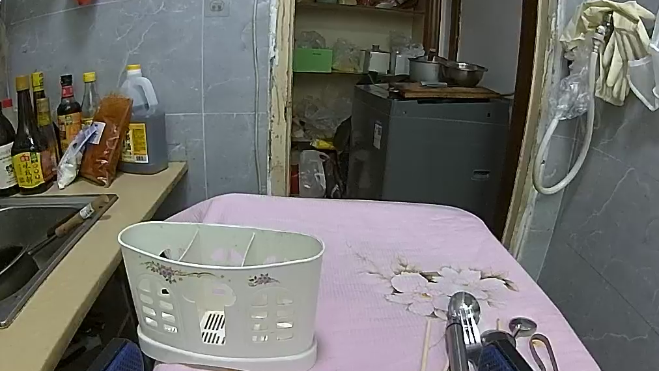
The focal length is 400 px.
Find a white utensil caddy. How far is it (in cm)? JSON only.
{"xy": [224, 296], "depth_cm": 32.5}
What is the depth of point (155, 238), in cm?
36.8
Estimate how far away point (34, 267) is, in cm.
53.9
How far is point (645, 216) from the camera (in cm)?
68.4
